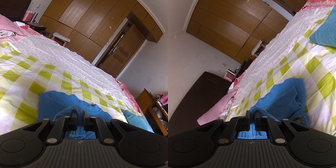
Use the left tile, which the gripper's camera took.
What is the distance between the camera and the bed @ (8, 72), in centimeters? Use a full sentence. The camera sees the bed @ (8, 72) at a depth of 26.5 cm.
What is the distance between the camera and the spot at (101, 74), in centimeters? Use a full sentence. The camera sees the spot at (101, 74) at a depth of 102.8 cm.
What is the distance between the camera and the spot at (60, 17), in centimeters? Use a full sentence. The camera sees the spot at (60, 17) at a depth of 175.6 cm.
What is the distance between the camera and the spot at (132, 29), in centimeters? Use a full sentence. The camera sees the spot at (132, 29) at a depth of 232.8 cm.
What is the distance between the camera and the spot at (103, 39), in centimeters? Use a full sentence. The camera sees the spot at (103, 39) at a depth of 211.2 cm.
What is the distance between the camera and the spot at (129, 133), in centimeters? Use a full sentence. The camera sees the spot at (129, 133) at a depth of 6.3 cm.
